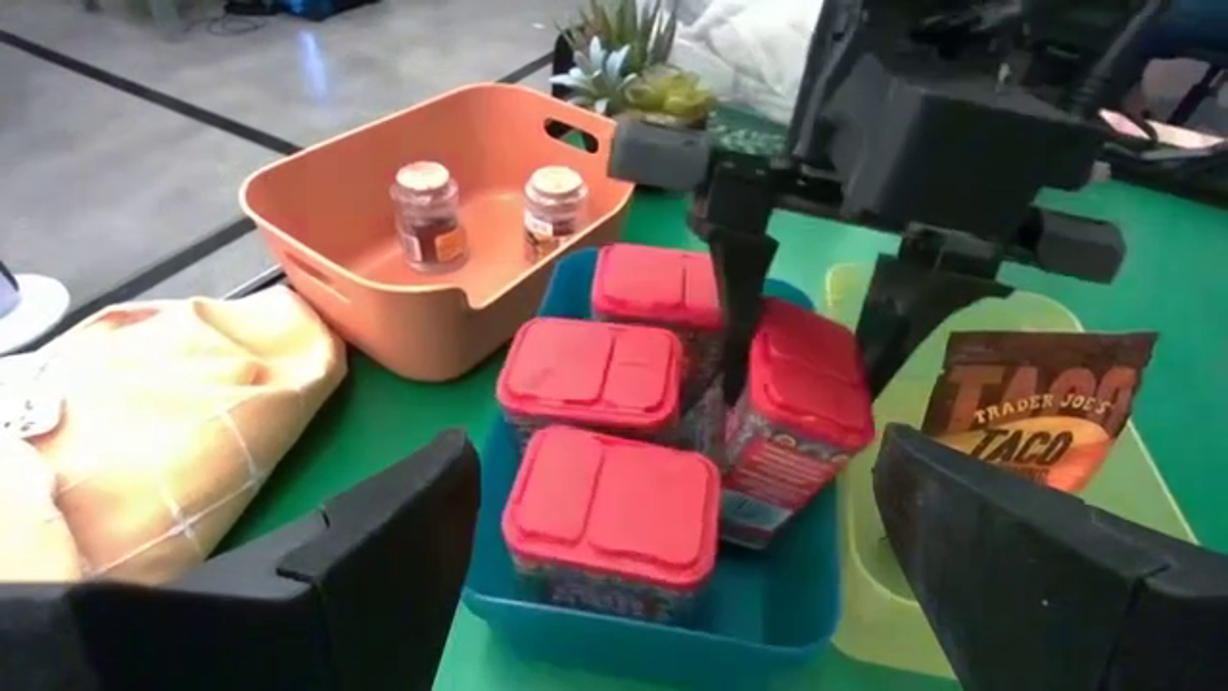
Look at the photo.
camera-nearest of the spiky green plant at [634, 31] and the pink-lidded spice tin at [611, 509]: the pink-lidded spice tin
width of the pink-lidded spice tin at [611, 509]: 2.6 inches
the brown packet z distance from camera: 8.8 inches
